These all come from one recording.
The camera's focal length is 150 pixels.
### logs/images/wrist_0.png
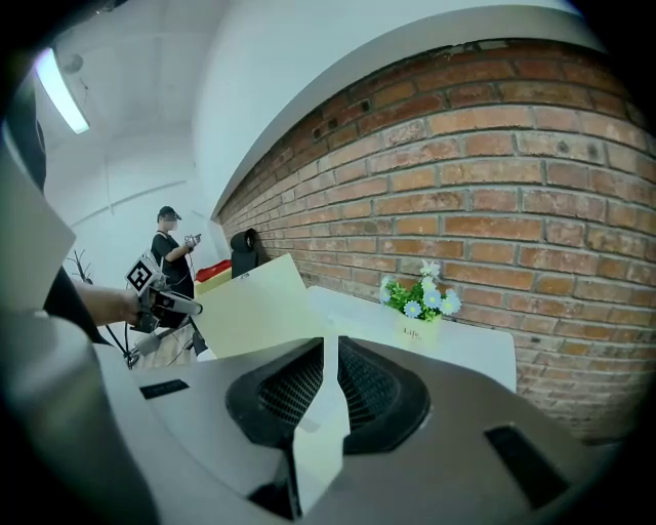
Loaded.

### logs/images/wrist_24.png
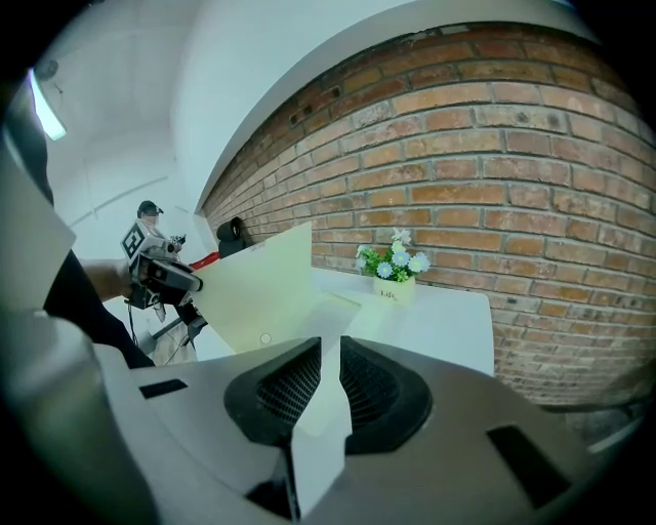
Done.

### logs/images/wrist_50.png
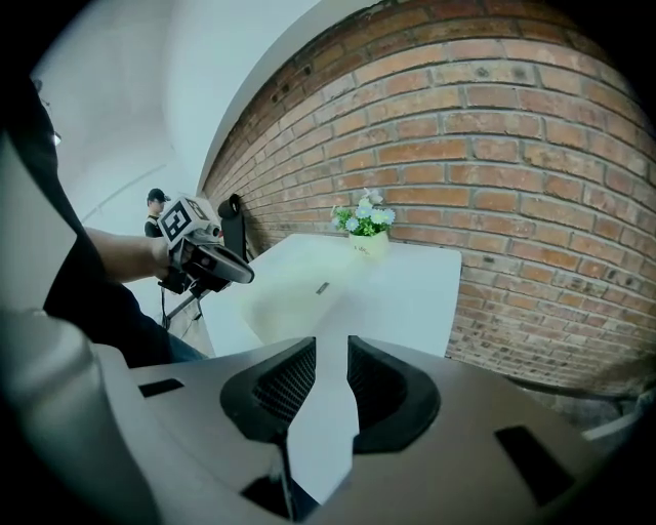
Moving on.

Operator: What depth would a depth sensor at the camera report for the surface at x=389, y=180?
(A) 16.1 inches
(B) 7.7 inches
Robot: A
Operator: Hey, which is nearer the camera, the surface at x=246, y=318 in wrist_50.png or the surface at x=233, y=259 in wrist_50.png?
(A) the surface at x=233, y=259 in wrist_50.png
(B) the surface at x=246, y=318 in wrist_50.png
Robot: A
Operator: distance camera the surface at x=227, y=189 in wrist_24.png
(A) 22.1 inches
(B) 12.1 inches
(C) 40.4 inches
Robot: C
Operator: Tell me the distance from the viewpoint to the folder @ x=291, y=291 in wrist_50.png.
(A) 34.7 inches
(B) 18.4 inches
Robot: B
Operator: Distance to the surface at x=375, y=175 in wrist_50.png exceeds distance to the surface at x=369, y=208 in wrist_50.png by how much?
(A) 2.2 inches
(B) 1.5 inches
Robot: A
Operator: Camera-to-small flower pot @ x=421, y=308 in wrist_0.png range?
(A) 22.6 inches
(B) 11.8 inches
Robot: B
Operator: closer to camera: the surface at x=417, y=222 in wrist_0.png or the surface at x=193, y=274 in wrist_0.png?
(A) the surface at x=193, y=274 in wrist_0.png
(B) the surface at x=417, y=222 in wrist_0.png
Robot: B
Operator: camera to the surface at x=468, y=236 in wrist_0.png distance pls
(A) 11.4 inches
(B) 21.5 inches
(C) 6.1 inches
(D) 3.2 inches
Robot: A
